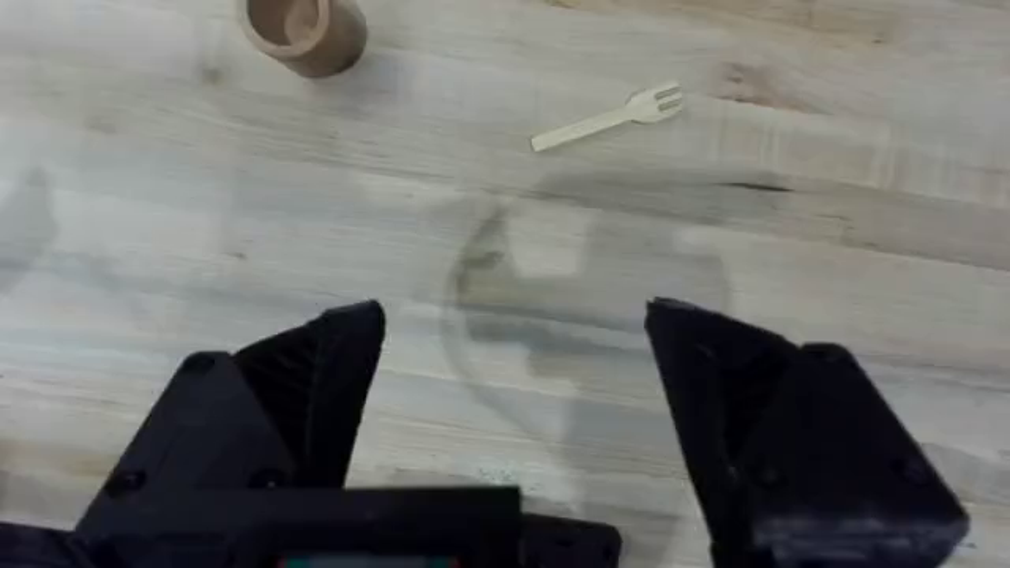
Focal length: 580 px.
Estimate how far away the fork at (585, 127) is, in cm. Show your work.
Real span ~ 11.4 cm
Edges: (531, 146), (682, 95)
Span in pixels = sqrt((682 - 531)**2 + (146 - 95)**2) = 159 px
Depth = focal length * real span / span in pixels = 580 * 11.4 / 159 = 41.6 cm
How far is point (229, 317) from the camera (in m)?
0.437
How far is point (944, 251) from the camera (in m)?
0.424
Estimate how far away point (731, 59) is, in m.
0.411
